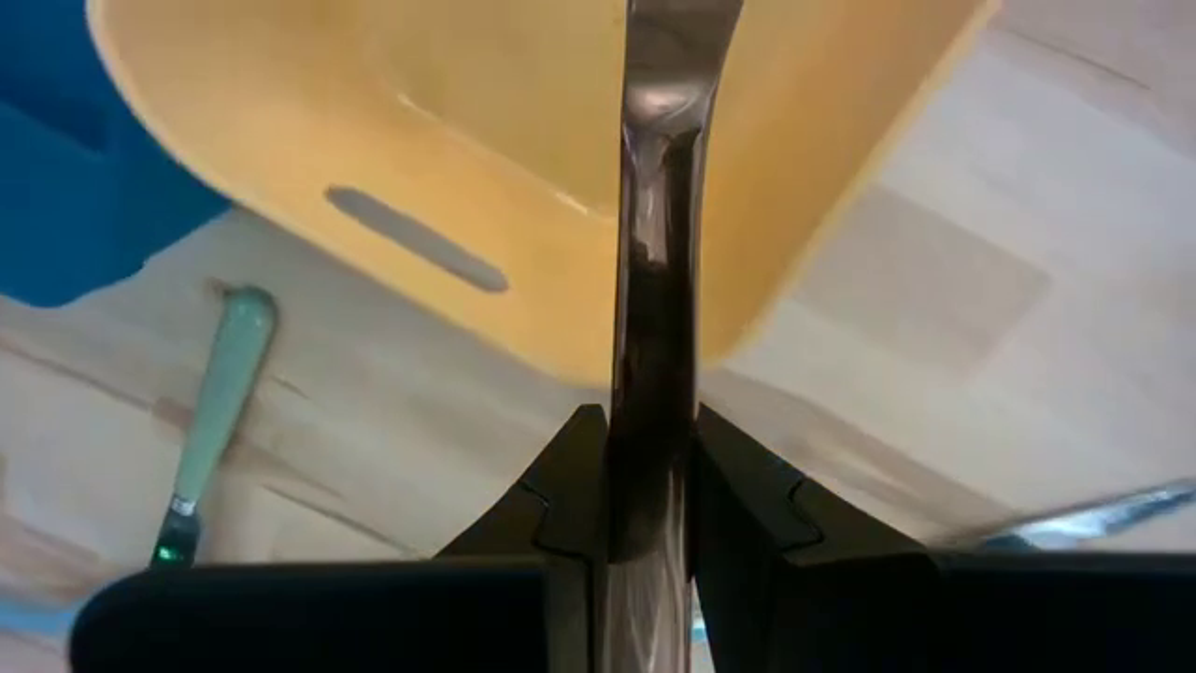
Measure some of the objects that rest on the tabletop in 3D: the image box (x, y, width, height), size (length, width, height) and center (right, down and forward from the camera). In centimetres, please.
- green handled utensil: [150, 288, 127, 278], [13.8, 2.1, 1.8], [-15.6, 4.1, 24.4] cm

